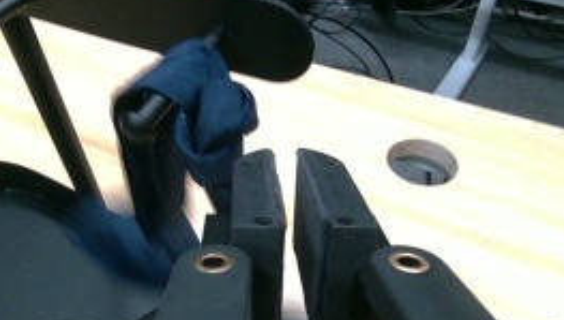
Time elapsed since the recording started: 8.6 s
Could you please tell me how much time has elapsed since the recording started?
8.6 seconds
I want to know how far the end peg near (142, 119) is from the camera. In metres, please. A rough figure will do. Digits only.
0.09
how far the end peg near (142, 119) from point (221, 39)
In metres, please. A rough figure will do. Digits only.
0.04
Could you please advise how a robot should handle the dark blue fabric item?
Grip a fold of the fabric gently and lift it clear of the black stand without tugging, so the stand doesn't tip.
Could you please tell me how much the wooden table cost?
I'm sorry, but I can't tell the table's price from a photo.
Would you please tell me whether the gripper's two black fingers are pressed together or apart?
They are apart, with a narrow gap between them.
